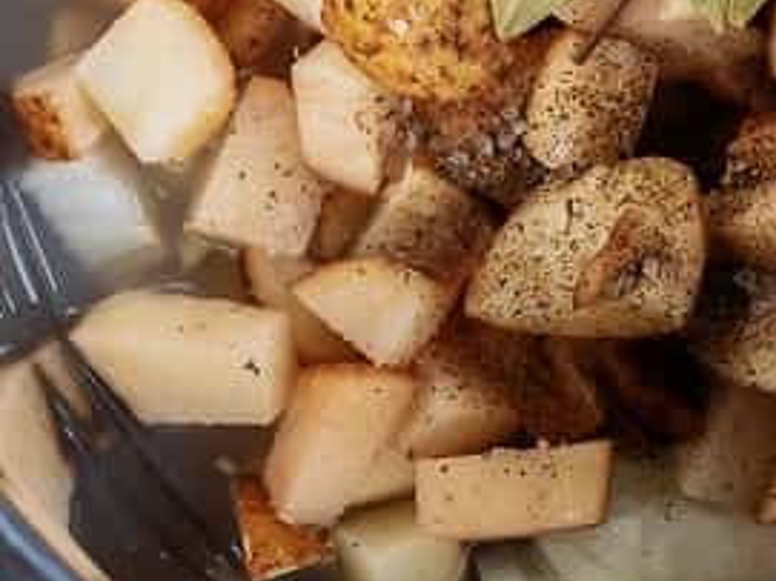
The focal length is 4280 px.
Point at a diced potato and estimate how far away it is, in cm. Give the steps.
Position in the image: (597, 256)
Edges: (468, 301), (702, 218)
Apparent size = √((702 - 468)² + (301 - 218)²) = 248 px
Physical size ≈ 2.7 cm
Distance from the camera = focal length · physical size / apparent size = 4280 · 2.7 / 248 = 46.6 cm
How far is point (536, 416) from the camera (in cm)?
47.0
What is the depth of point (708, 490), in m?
0.471
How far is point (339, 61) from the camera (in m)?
0.474
